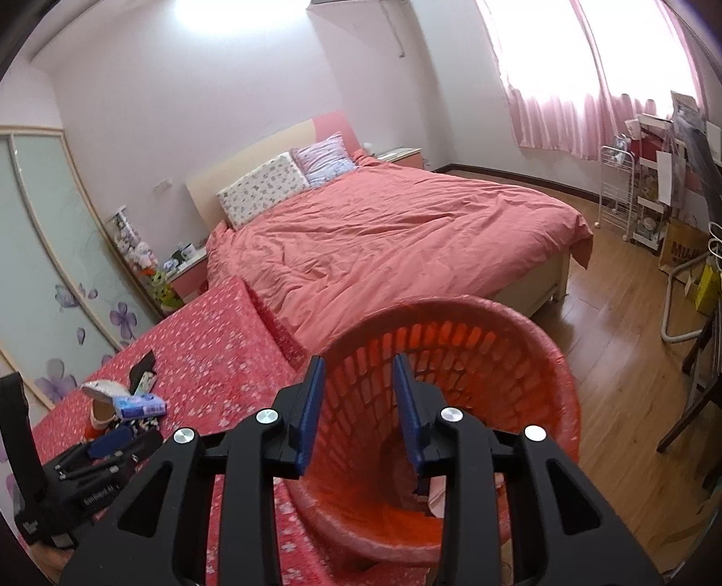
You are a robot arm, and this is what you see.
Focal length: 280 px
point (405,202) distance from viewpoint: 4.1 feet
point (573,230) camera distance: 2.6 feet
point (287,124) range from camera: 6.6 feet
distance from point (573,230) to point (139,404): 4.0 feet
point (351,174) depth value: 6.5 feet
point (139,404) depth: 0.8 feet
